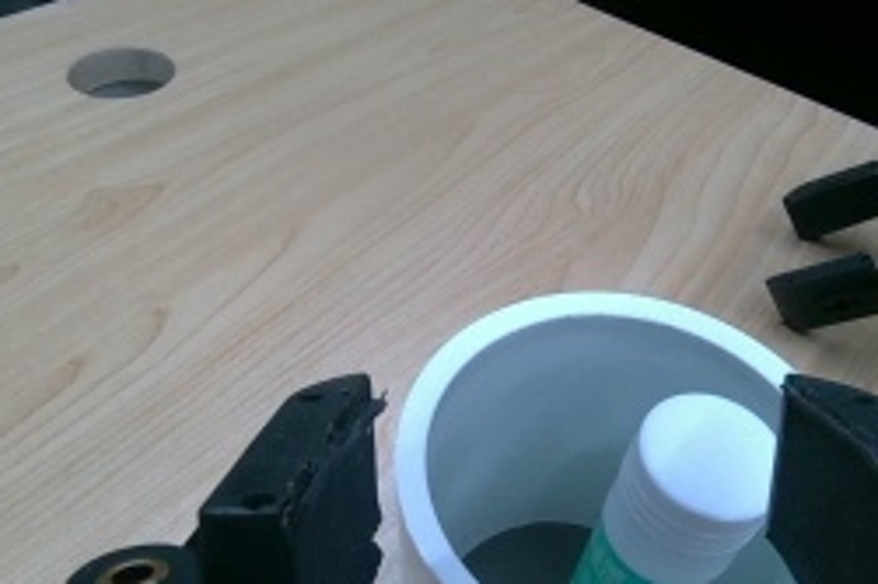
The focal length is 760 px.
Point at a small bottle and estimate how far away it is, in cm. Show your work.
Location: (687, 494)
Edge pixels: (607, 501), (729, 562)
Size in the image = √((729 - 607)² + (562 - 501)²) = 136 px
Actual size ≈ 2.3 cm
Depth = focal length × actual size / size in the image = 760 × 2.3 / 136 = 12.9 cm
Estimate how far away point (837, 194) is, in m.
0.321
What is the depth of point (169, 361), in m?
0.261
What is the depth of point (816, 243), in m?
0.343
